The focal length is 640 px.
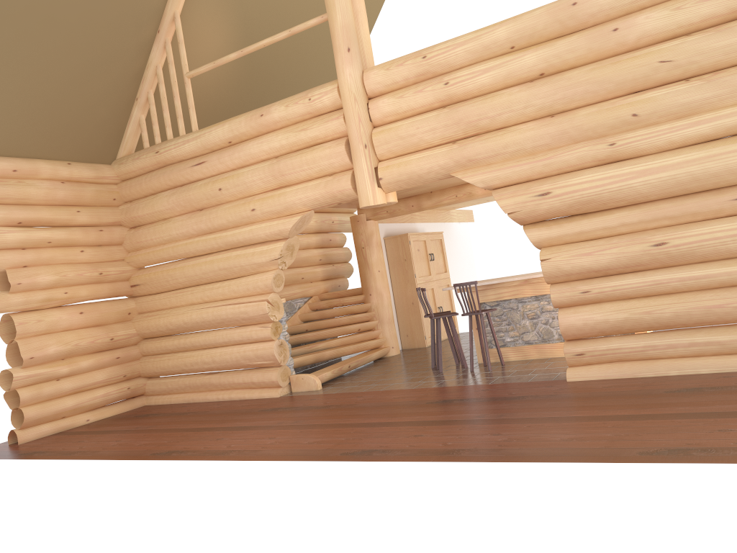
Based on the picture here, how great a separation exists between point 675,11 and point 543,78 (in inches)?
60.3

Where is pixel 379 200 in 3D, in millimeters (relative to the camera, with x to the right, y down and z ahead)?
(155, -1053, 8850)

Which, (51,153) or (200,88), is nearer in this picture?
(51,153)

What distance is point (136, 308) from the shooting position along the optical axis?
11632 mm

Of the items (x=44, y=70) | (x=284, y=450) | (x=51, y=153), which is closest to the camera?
(x=284, y=450)

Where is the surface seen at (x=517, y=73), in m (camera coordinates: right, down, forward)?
(1.83, -2.50, 7.84)

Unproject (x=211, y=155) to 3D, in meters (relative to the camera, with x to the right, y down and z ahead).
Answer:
(-2.57, -1.97, 10.43)

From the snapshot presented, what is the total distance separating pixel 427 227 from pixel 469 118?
24.7 feet

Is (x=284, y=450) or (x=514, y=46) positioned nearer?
(x=284, y=450)

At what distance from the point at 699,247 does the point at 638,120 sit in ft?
5.09

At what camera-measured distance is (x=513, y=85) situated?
798cm

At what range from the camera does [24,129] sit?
993 centimetres

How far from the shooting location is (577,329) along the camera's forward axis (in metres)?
7.61

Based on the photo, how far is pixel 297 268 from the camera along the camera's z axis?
1294 centimetres

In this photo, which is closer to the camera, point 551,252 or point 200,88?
point 551,252

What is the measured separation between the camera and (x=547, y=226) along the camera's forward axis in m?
7.82

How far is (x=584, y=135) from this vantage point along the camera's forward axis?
24.5 feet

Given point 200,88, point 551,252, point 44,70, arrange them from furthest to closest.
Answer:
point 200,88 > point 44,70 > point 551,252

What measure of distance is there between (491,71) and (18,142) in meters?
7.31

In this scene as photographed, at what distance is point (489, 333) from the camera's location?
10016 mm

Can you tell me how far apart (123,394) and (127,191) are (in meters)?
3.61

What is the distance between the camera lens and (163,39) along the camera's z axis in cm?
1087

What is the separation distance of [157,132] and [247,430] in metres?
5.98
